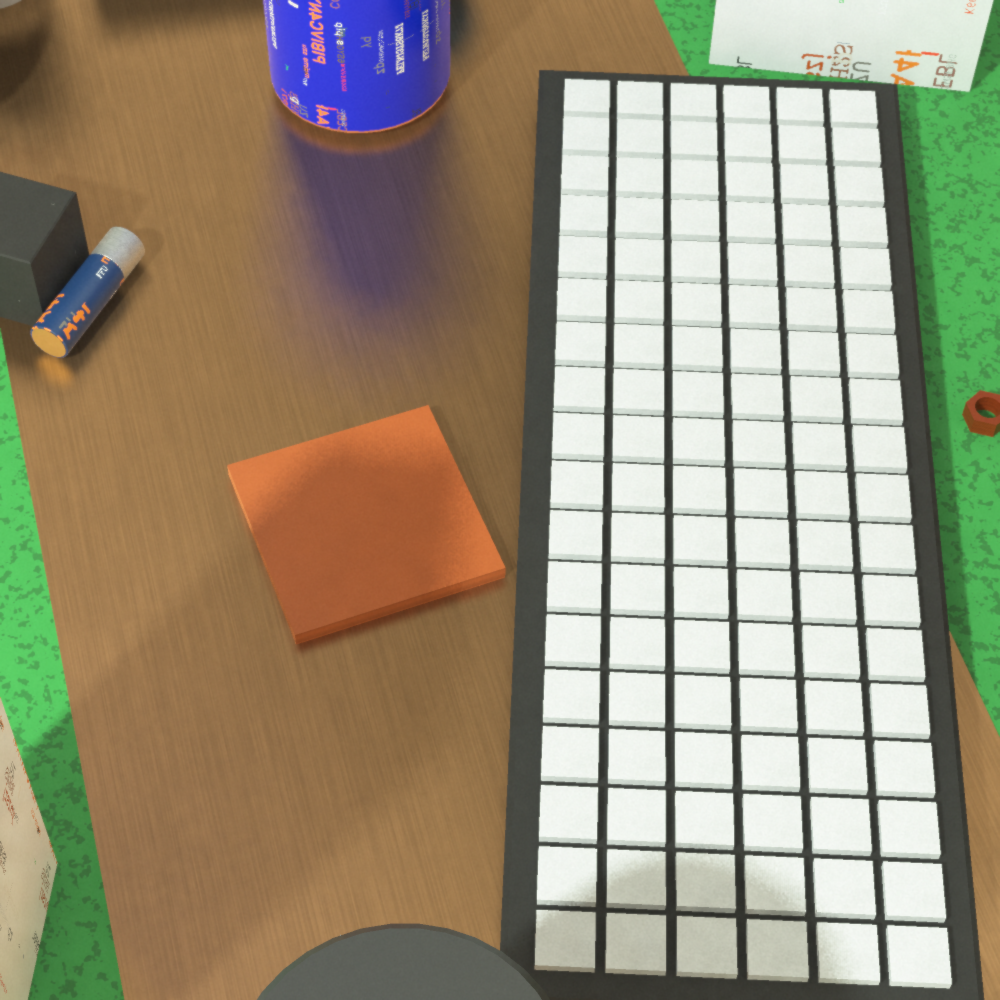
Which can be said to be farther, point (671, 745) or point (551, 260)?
point (551, 260)

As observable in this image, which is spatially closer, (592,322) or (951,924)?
(951,924)

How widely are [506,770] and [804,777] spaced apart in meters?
0.086

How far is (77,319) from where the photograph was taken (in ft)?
2.320

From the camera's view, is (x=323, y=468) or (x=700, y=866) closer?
(x=700, y=866)

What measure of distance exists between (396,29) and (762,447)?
197 millimetres

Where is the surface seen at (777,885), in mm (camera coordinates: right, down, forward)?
(76, 105, 586)

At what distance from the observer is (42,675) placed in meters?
0.641

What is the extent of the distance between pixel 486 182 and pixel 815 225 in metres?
0.118

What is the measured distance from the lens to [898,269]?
2.369 ft

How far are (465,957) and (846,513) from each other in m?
0.248

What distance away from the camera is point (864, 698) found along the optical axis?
2.048 feet

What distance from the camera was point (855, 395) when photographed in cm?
68.6

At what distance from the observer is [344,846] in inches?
24.00

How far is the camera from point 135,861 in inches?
23.85

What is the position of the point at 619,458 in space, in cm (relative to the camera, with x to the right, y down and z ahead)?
(3.7, -1.3, 67.2)

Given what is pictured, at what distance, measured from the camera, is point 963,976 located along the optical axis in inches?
22.61
